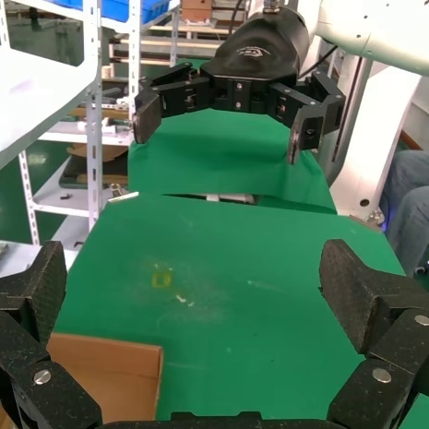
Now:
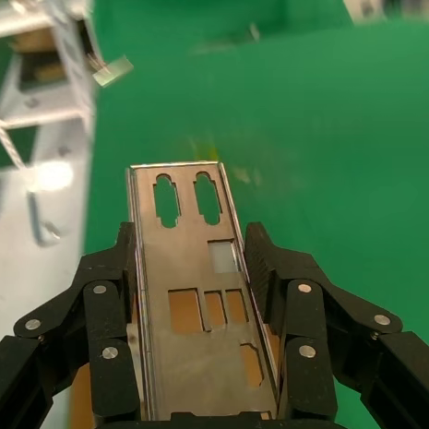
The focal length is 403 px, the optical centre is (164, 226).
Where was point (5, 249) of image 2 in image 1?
out of view
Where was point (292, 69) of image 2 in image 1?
[252, 233]
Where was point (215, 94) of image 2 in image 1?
[188, 234]
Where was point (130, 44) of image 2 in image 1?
[156, 178]
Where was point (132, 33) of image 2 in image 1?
[160, 170]
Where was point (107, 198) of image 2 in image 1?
[76, 284]
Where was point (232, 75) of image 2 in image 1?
[207, 224]
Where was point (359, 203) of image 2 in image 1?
[256, 343]
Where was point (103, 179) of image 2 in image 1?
[80, 270]
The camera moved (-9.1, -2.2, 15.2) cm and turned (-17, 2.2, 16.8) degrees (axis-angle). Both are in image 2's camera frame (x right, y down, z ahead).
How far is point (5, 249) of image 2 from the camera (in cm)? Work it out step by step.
Match in image 1: out of view, so can't triangulate
Estimated depth ≈ 62.4 cm
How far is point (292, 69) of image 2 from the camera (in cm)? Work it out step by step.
Match in image 1: (252, 233)
Lens distortion: small
Corrected for the turn = (252, 233) rotated by (17, -2.2, -16.8) degrees = (220, 87)
Shift in x = 220 - 292 = -72 px
Pixels from centre = 220 - 164 = 56 px
Depth = (focal length * move right - pixels from centre * move ahead) / shift = (403 * (-9.1) - 56 * 15.2) / (-72) = (-3667.3 - 851.2) / (-72) = -4518.5 / (-72) = 62.8 cm
